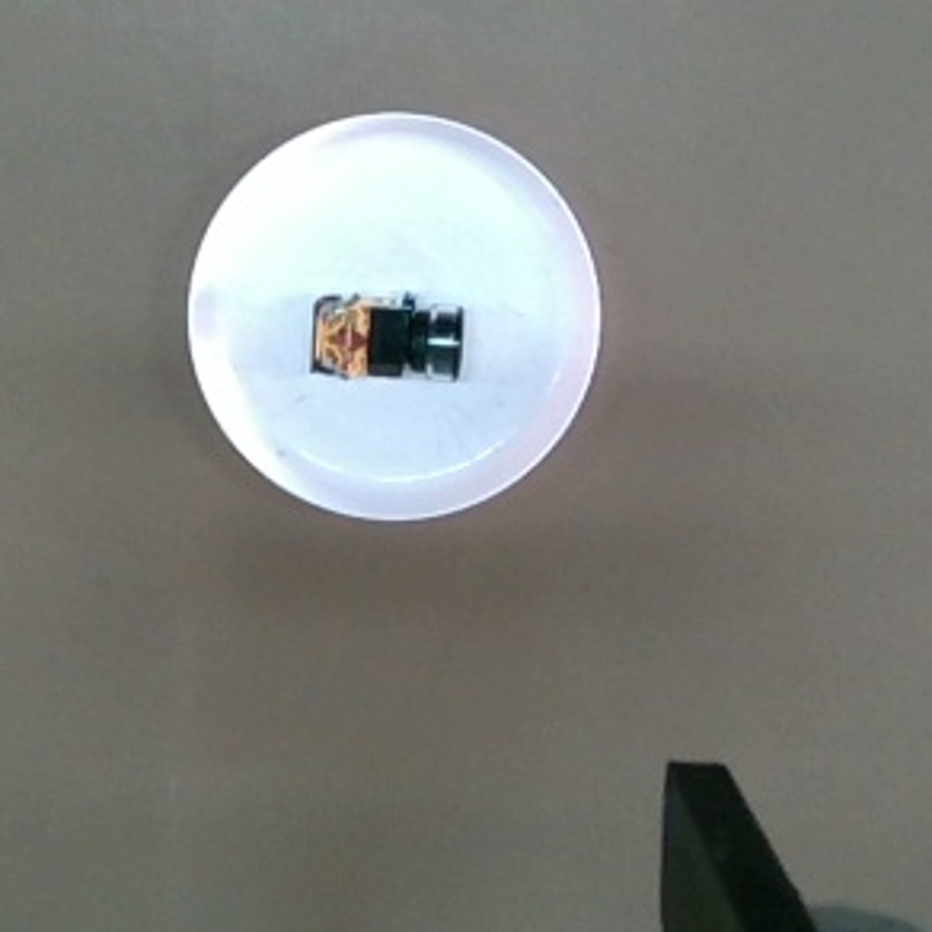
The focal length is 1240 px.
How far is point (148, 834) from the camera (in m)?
0.61
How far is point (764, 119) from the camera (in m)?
0.56
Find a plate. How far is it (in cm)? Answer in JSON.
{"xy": [419, 209], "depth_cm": 55.6}
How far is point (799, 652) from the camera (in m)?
0.59
